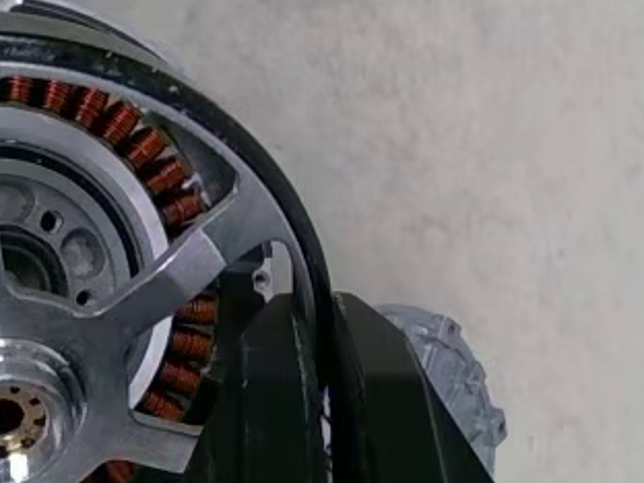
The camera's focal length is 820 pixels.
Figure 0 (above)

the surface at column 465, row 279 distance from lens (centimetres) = 19
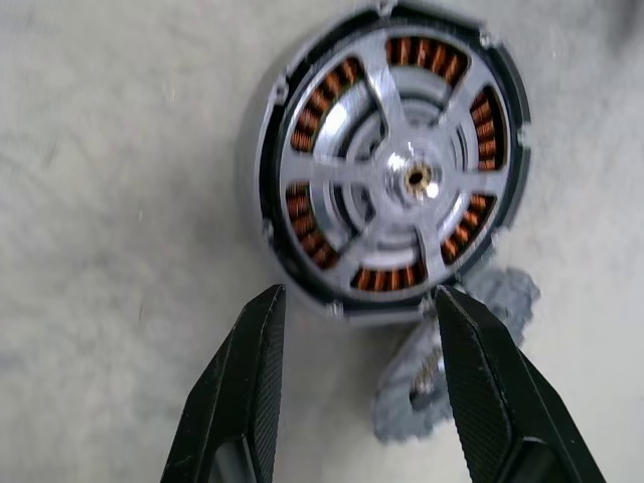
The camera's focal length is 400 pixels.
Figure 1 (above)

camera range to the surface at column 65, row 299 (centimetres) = 11
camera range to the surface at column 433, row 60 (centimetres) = 11
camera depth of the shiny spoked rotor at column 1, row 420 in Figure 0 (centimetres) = 9
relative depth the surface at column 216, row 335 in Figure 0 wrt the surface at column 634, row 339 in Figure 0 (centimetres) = -12
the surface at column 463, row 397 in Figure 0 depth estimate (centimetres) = 12
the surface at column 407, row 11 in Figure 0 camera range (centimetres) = 19
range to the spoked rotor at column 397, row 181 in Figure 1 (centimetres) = 12
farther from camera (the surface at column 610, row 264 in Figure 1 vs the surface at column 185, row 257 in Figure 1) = surface at column 610, row 264 in Figure 1
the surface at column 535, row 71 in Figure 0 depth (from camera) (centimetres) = 21
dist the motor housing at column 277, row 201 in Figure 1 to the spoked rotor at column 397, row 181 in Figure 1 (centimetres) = 4
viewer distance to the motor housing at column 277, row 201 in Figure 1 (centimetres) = 11
